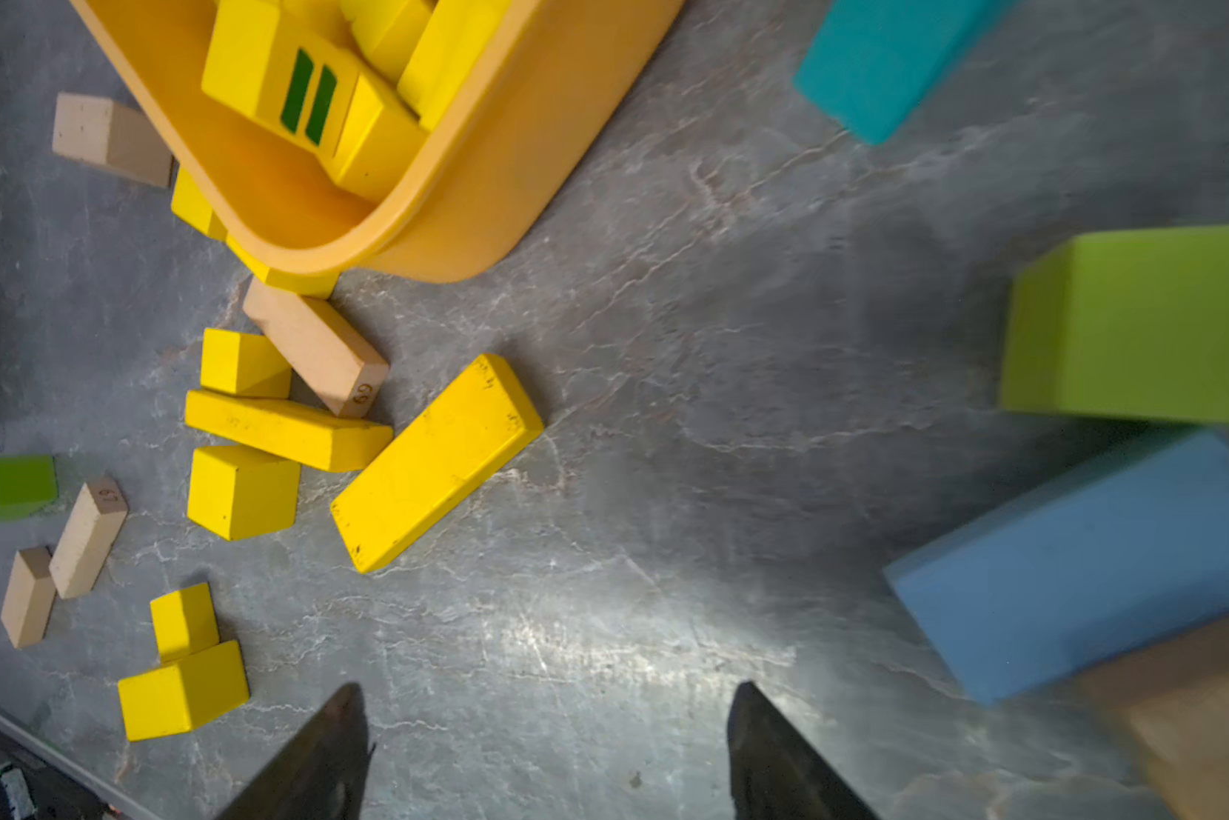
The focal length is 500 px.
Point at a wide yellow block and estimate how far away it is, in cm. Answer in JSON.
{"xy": [481, 424], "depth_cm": 16.4}
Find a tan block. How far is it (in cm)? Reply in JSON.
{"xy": [333, 359], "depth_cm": 19.5}
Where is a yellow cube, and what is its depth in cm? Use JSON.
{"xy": [244, 486], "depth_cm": 20.5}
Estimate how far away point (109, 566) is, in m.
0.308
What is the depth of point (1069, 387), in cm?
9.1
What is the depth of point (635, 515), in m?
0.157
